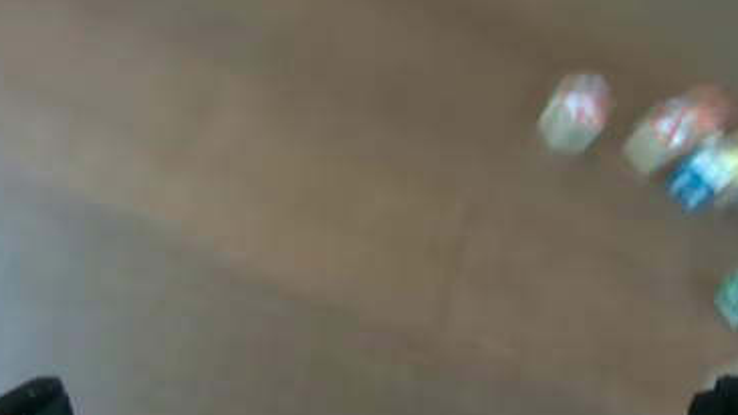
1. Looking at this photo, what's the depth of point (152,379)?
281 millimetres
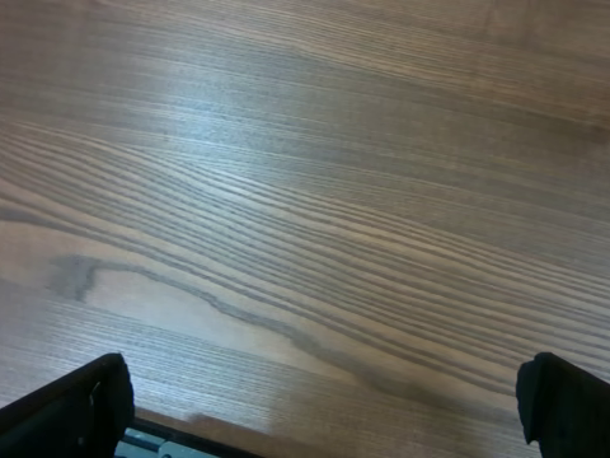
2. Looking at this photo, what's the depth of point (135,260)?
390 millimetres
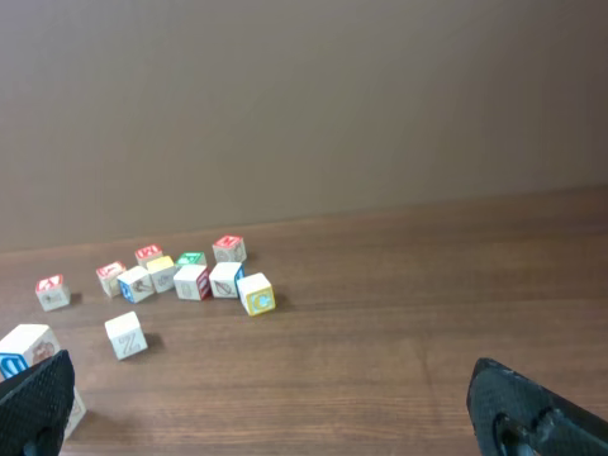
3. Looking at this photo, what's the depth of point (176,227)?
650 millimetres
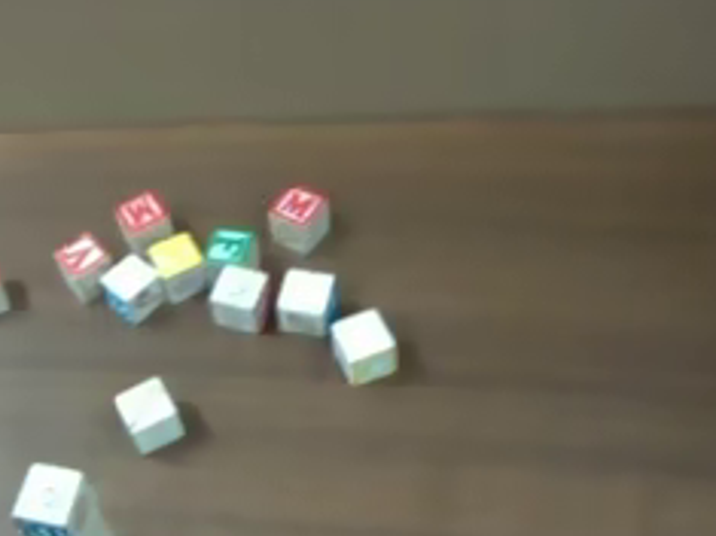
4. Looking at this photo, what's the depth of point (482,236)?
700 millimetres
